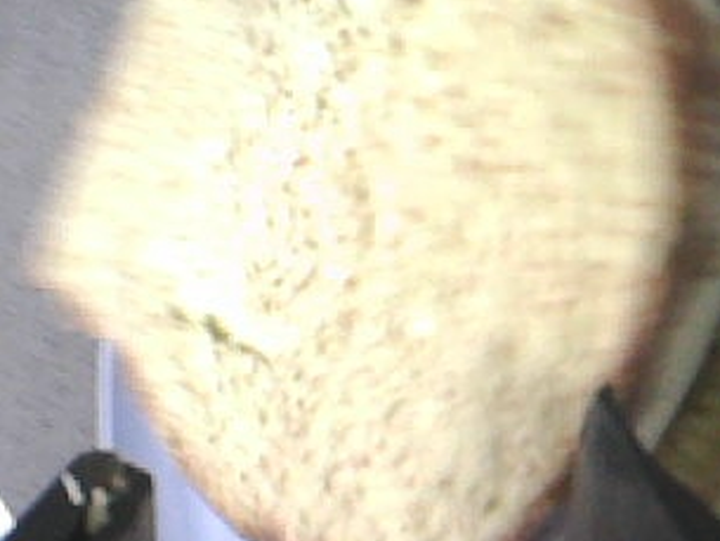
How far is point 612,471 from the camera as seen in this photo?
0.343ft

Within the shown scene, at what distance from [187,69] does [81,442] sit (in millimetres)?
210

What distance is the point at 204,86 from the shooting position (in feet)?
0.639

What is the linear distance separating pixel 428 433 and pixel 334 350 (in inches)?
0.82

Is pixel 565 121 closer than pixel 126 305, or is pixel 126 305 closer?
pixel 565 121

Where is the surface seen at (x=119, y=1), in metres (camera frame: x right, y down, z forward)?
(-0.081, -0.090, 0.385)

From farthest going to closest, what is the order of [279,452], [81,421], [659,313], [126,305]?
[81,421], [126,305], [279,452], [659,313]

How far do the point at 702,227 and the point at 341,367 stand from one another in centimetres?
5.6

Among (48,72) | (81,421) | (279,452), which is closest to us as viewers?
(279,452)

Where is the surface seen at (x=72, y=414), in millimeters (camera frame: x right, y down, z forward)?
(-95, 48, 386)

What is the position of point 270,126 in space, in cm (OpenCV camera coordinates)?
(-1.4, -2.3, 18.1)

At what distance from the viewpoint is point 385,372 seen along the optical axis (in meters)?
0.158

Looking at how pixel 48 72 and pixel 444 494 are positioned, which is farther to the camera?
pixel 48 72

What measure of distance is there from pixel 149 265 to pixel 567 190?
0.088 meters

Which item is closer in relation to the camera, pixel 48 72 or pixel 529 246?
pixel 529 246

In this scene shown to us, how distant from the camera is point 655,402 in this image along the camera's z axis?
138 mm

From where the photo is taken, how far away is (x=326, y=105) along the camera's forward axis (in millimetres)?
171

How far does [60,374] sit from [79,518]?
0.312 m

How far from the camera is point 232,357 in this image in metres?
0.182

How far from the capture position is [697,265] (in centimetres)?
13.1

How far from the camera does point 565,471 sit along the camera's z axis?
0.453 ft

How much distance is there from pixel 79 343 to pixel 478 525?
265 mm

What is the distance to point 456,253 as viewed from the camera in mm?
150
